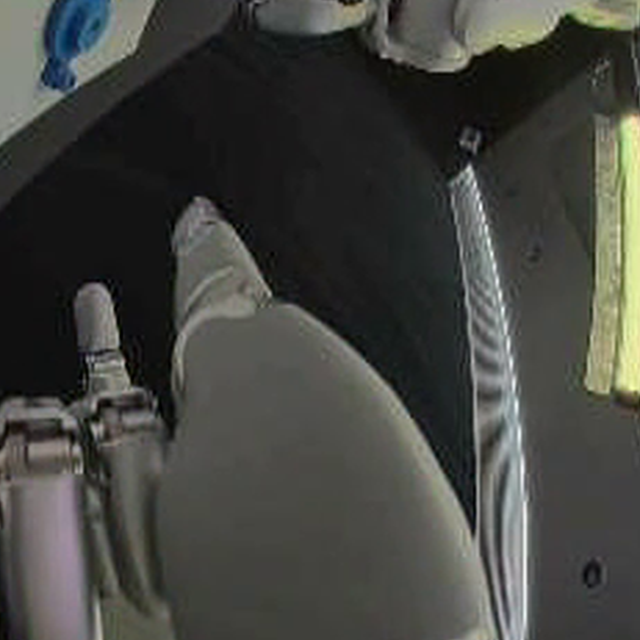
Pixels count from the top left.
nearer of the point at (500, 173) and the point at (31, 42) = the point at (31, 42)
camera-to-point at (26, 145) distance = 0.25 m
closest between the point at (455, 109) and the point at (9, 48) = the point at (9, 48)
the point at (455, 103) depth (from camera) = 2.74 m
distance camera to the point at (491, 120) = 2.77 m
